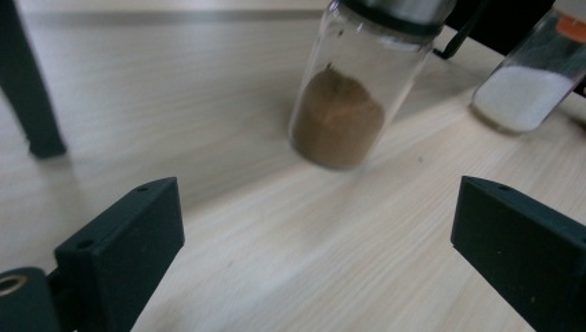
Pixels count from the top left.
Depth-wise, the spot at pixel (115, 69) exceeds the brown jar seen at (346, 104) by 0.046 m.
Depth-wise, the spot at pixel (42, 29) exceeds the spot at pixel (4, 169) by 0.098 m.
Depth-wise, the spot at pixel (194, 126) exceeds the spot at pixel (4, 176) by 0.066 m.
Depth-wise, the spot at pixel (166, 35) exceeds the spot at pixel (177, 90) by 0.060 m.
